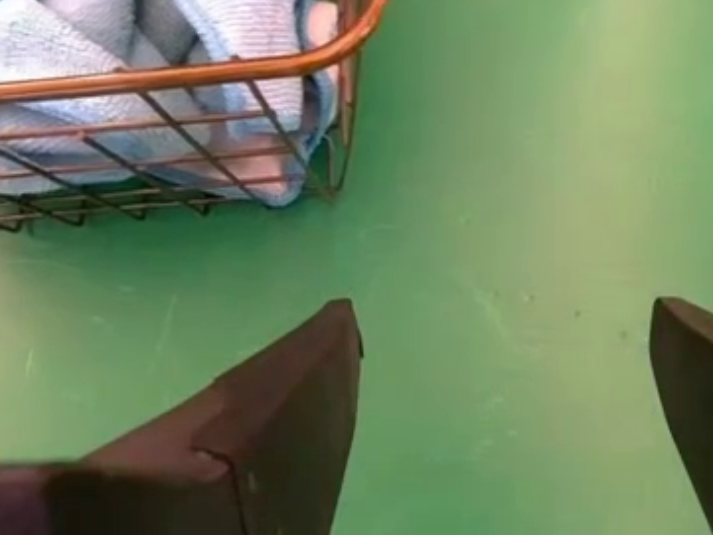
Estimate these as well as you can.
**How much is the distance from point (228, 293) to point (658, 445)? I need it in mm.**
Looks like 171 millimeters.

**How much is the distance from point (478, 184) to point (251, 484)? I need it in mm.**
Looks like 209 millimeters.

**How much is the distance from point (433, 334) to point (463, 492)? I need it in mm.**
Looks like 57 millimeters.

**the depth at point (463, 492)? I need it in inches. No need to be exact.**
Close to 9 inches.

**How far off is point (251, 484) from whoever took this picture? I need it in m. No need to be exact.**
It's 0.06 meters away.

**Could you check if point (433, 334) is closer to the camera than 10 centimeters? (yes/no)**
no

